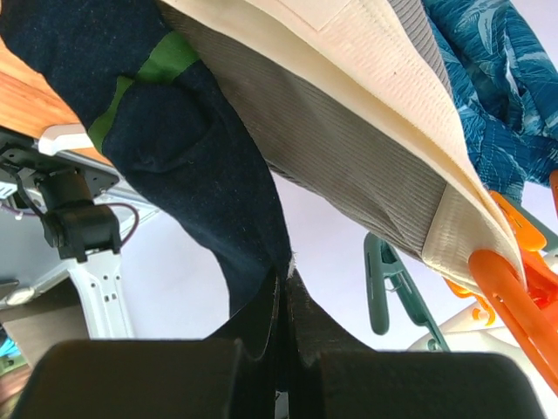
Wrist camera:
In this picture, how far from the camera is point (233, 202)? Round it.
0.14 meters
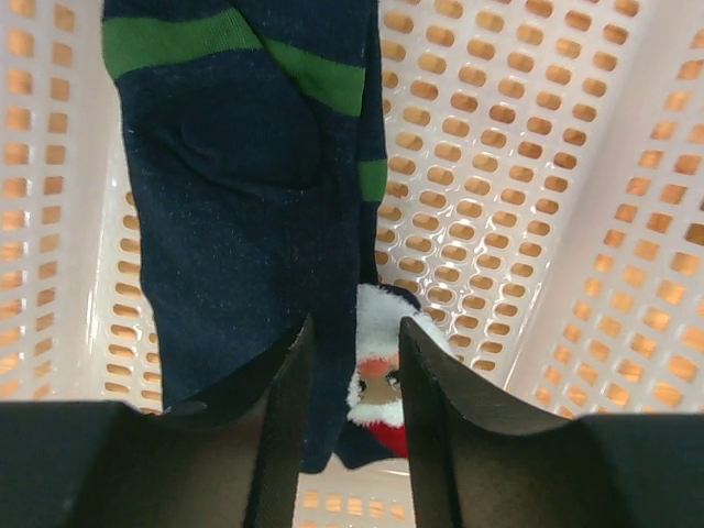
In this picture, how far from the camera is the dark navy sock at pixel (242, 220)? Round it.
0.13 meters
